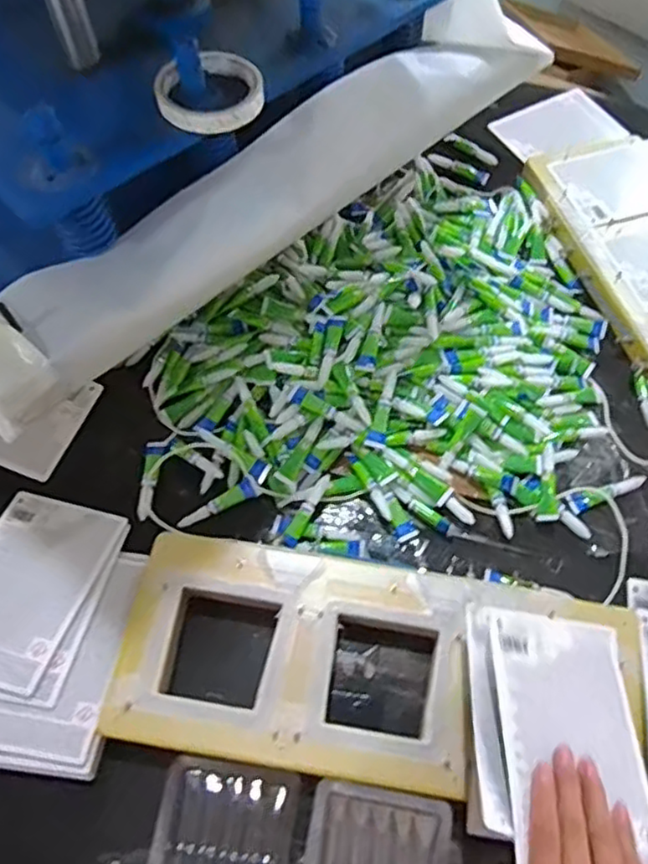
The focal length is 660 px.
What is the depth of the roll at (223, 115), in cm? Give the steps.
Edge pixels: (153, 93), (265, 93)
True span ≈ 9.6 cm
Span in the image = 265 - 153 = 112 px
Distance = focal length * true span / span in the image = 660 * 9.6 / 112 = 56.6 cm
